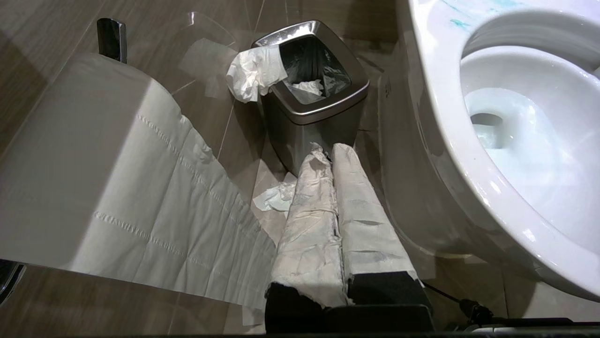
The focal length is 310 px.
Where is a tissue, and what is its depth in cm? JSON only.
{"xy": [257, 71], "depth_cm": 55.7}
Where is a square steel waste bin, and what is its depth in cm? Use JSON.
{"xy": [319, 120], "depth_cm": 55.2}
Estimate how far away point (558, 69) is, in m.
0.510
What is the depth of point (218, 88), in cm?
48.8
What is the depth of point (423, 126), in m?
0.419
